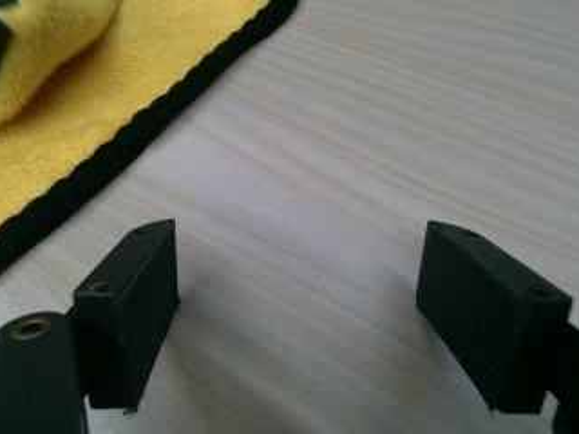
<question>Would you say pixel (154, 317) sits under 10 cm away from the camera?
A: Yes
B: No</question>
<answer>A</answer>
<question>the camera and pixel (538, 393) more than 2.9 cm apart?
A: Yes
B: No</question>
<answer>A</answer>
<question>quick q: pixel (84, 67) under 11 cm from the cam?
A: Yes
B: No</question>
<answer>B</answer>
<question>How far away from the viewer does pixel (114, 360) sit?
A: 3.8 cm
B: 5.5 cm</question>
<answer>B</answer>
